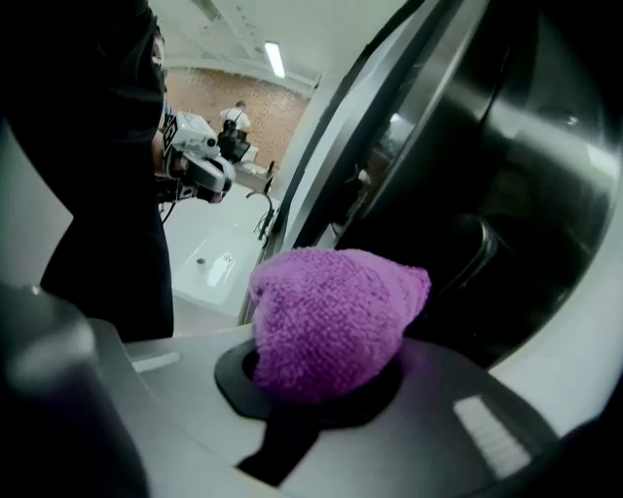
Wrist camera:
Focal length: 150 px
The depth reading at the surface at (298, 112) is 2.8 m.
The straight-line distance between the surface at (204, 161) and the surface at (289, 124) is 3.9 m.
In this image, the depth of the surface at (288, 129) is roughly 3.0 m.
